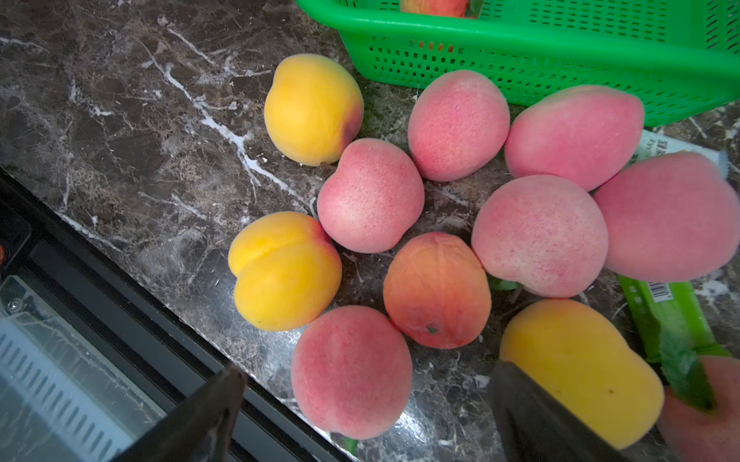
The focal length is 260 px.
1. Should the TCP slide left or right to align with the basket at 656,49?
right
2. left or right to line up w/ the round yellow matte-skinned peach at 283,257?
left
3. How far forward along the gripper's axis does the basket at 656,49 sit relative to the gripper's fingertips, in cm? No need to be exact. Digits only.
11
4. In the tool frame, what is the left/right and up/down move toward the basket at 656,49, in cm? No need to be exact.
16 right and 11 up
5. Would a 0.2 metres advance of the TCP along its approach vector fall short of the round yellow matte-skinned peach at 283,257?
no
